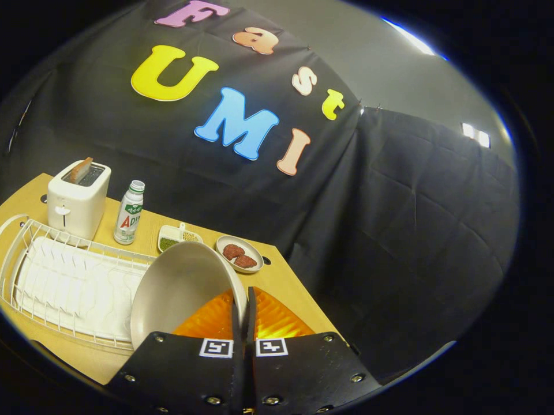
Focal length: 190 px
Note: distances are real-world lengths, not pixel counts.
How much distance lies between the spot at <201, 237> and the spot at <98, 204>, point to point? ~393 mm
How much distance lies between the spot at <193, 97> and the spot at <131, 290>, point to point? ~748 mm
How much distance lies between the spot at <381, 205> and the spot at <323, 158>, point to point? ~464 mm
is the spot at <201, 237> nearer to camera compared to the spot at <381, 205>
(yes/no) yes
